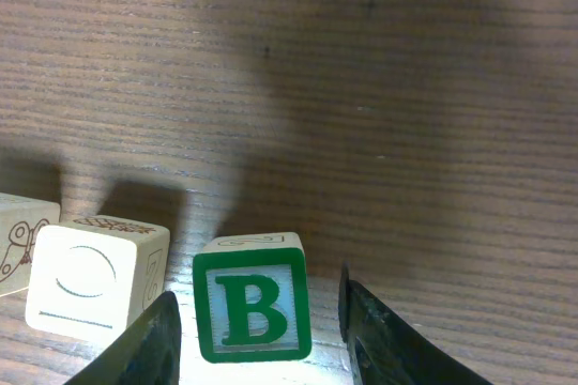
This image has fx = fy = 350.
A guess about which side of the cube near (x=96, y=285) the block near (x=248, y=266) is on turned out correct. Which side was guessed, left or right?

right

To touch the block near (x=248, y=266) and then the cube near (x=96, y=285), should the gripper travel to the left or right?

left

